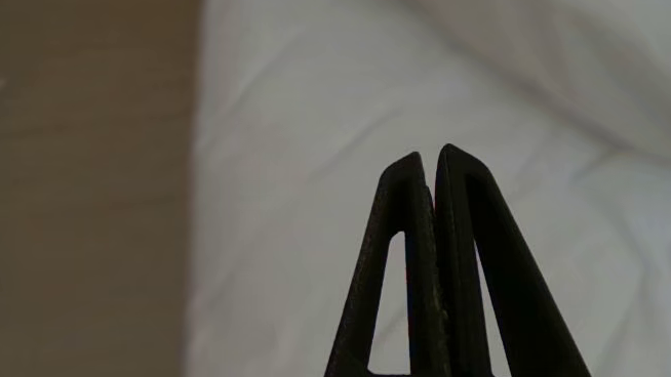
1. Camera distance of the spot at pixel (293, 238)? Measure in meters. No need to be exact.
The camera is 0.44m from the spot at pixel (293, 238).
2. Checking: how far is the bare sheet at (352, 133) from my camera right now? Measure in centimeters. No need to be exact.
47cm from the camera.
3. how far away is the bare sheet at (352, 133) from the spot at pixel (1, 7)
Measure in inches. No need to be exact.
My estimate is 53in.
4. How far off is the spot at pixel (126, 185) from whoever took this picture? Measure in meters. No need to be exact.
Maybe 1.21m.
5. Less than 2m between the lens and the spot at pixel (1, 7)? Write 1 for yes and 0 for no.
1
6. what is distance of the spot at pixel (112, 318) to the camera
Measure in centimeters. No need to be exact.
Close to 107cm.
